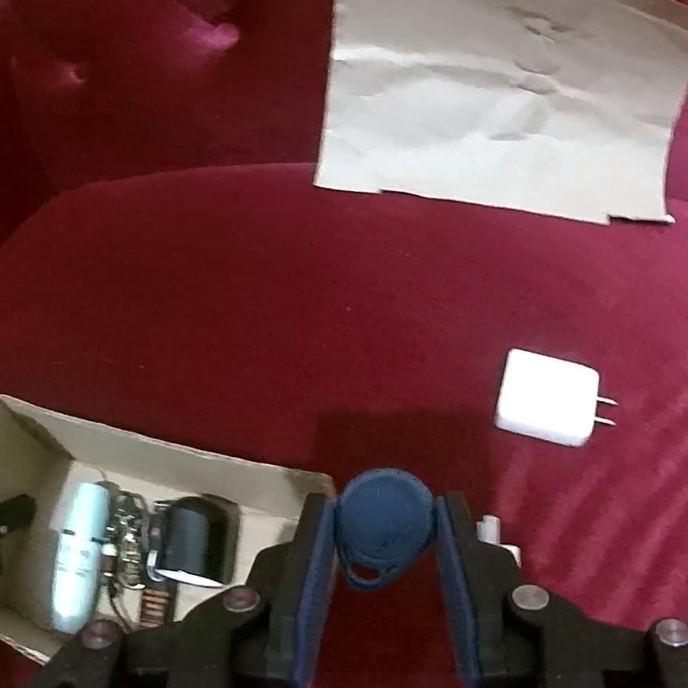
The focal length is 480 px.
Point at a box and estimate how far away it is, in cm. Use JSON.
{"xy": [32, 449], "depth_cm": 24.3}
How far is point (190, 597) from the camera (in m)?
0.218
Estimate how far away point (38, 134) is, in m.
0.404
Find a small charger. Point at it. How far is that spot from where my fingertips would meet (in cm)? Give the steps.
Where the fingertips would meet: pixel (391, 514), depth ≈ 12.9 cm
Small charger: pixel (547, 396), depth ≈ 24.6 cm
Ahead = object depth - fingertip depth = 24.6 - 12.9 = 11.7 cm
Right of the fingertips ≈ 8.4 cm
Down from the fingertips ≈ -2.9 cm
Total distance = √(ahead² + right² + down²) = √(11.7² + 8.4² + (-2.9)²) = 14.7 cm
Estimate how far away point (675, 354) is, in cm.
28.3
